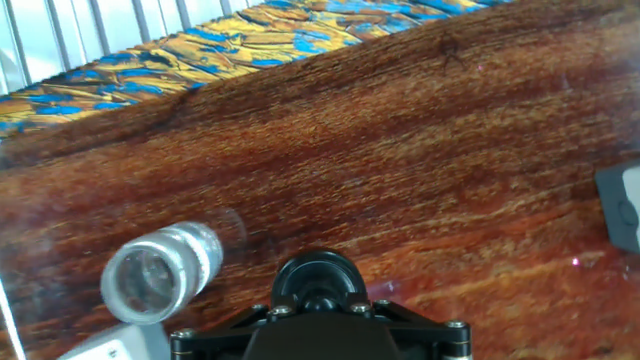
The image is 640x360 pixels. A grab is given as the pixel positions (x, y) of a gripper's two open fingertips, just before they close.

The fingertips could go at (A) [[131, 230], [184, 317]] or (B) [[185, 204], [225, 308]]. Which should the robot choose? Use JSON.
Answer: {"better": "A", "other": "slips"}

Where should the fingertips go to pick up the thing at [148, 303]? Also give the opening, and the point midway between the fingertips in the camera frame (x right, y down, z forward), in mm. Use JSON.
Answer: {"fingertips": [[130, 228], [189, 317]], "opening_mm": 84, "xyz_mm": [-129, 68, 356]}

